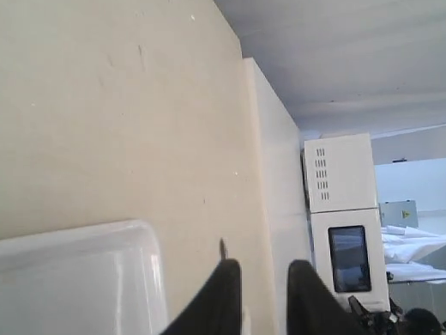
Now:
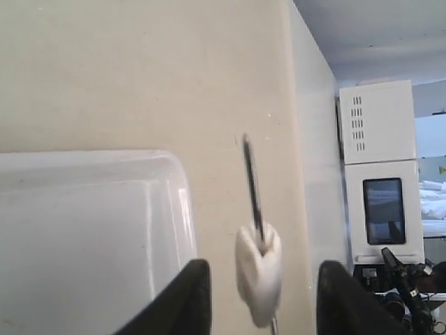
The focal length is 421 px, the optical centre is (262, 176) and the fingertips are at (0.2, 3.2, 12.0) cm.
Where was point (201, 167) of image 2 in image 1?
[171, 231]
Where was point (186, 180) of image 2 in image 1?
[158, 246]
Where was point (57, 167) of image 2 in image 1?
[45, 247]
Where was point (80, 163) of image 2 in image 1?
[64, 241]
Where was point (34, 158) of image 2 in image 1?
[26, 242]
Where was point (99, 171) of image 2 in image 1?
[80, 245]
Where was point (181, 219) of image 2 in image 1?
[153, 283]
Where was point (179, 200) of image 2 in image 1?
[151, 265]
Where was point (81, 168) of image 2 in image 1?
[65, 245]
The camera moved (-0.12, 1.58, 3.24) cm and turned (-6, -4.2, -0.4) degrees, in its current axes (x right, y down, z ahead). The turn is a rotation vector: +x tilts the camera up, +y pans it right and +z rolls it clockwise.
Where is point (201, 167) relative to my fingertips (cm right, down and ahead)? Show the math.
Same point in image 1: (171, 231)
Lens distortion: small, but the point shifts too little to triangulate reliably
Depth by eye ≈ 36.2 cm
Right of the camera = (x − centre x) × depth / focal length = (201 − 262) × 36.2 / 421 = -5.2 cm
Down from the camera = (y − centre y) × depth / focal length = (167 − 176) × 36.2 / 421 = -0.8 cm
Offset = (right, down, depth) − fingertips = (-5.2, -0.8, 36.2) − (0.2, 3.2, 12.0) = (-5.4, -4.0, 24.2) cm
Between the fingers? no
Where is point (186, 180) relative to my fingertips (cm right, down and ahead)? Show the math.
Same point in image 1: (158, 246)
Lens distortion: small
With the camera's turn undone = (158, 246) rotated by (6, 4.2, 0.4) degrees = (191, 200)
Parallax in y = 200 − 180 = 20 px
Pixels from centre = 200 − 176 = 24 px
Depth = (focal length × move down − pixels from centre × move ahead) / parallax = (421 × 1.58 − 24 × 3.24) / 20 = (665.18 − 77.76) / 20 = 587.42 / 20 = 29.4 cm
Right of the camera = (x − centre x) × depth / focal length = (186 − 262) × 29.4 / 421 = -5.3 cm
Down from the camera = (y − centre y) × depth / focal length = (180 − 176) × 29.4 / 421 = 0.3 cm
Offset = (right, down, depth) − fingertips = (-5.3, 0.3, 29.4) − (0.2, 3.2, 12.0) = (-5.5, -2.9, 17.4) cm
Between the fingers? no
